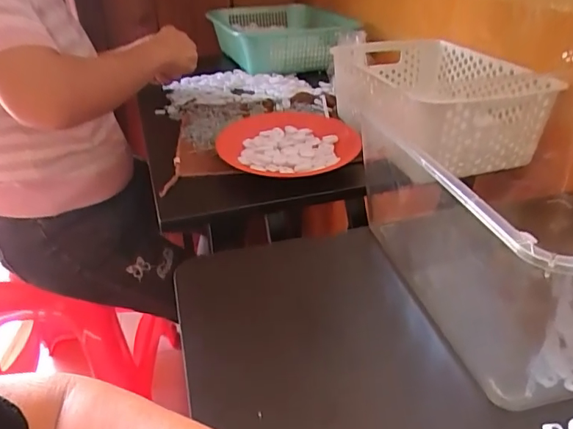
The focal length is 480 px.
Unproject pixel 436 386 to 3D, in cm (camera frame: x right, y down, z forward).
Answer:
(15.0, 17.2, 47.6)

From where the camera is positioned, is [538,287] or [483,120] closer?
[538,287]

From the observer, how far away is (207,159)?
63.9 centimetres

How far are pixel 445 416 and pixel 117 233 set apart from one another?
2.022ft

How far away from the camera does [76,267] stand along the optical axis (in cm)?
83.3

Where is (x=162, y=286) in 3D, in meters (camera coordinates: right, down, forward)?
(-0.211, 0.123, 0.810)

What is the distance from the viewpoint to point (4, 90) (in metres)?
0.54

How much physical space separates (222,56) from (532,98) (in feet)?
2.20

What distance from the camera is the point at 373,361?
482 mm

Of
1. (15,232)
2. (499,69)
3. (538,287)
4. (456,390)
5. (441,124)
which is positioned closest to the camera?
(538,287)

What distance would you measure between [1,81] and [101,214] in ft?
1.11

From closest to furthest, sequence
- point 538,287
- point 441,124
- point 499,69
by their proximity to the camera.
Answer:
1. point 538,287
2. point 441,124
3. point 499,69

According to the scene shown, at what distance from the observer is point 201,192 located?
56.6 centimetres

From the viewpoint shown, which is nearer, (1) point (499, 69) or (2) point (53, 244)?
(1) point (499, 69)

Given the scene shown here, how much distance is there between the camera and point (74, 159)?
2.547ft

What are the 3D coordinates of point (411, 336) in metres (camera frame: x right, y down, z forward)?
(0.122, 0.119, 0.465)

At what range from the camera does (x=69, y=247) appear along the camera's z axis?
0.82 metres

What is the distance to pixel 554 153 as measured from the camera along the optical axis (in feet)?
1.98

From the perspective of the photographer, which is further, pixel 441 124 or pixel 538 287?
pixel 441 124

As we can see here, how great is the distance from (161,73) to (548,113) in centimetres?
57.6

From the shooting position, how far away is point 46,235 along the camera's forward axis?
80.9 cm

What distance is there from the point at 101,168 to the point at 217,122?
0.22 m

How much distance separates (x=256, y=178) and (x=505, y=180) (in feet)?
1.15
